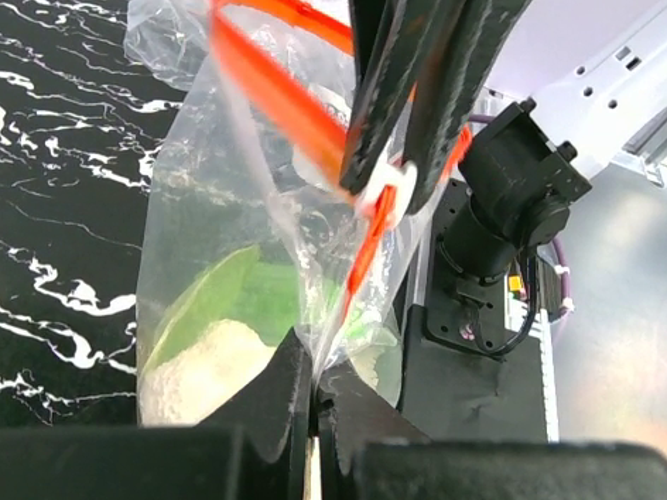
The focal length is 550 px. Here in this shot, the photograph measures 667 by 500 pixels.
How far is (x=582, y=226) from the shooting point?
0.603 meters

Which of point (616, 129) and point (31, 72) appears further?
point (31, 72)

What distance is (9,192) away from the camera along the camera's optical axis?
41.5 cm

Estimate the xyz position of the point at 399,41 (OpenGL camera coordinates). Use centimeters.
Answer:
(1.3, 4.0, -10.9)

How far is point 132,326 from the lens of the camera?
0.377m

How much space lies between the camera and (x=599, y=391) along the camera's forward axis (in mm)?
463

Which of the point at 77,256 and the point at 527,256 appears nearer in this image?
the point at 77,256

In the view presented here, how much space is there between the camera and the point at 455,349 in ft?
1.452

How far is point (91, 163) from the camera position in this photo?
0.457 m

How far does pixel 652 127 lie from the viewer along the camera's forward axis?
2.326 feet

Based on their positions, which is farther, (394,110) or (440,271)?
(440,271)

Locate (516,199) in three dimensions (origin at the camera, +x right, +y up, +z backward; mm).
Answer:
(131, 36, -399)

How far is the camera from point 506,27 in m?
0.108

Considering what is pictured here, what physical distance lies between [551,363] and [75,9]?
585mm

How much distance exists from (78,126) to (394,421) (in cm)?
47.5

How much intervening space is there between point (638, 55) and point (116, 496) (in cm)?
41.2

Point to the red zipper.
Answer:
(280, 82)
